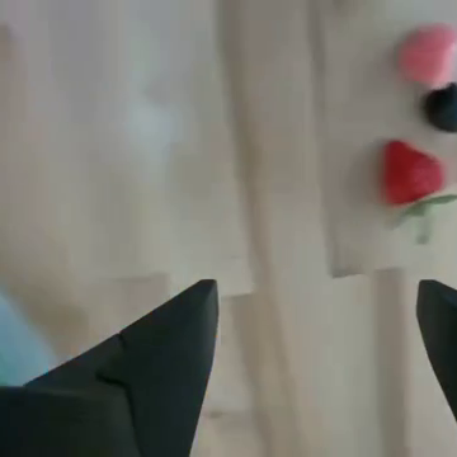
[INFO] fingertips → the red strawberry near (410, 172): 129 millimetres
